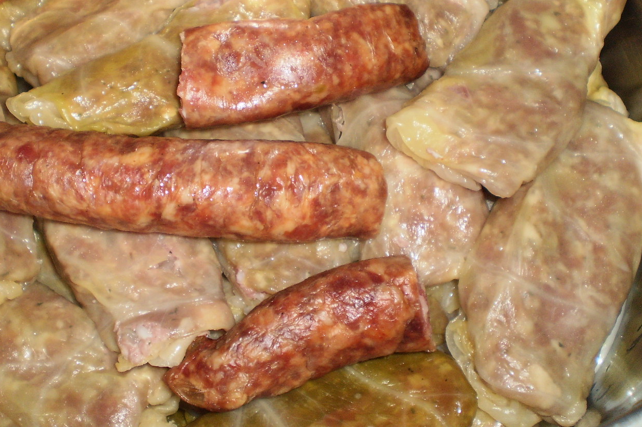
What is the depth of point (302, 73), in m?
0.28
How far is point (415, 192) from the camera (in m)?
0.28
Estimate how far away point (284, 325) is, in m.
0.26
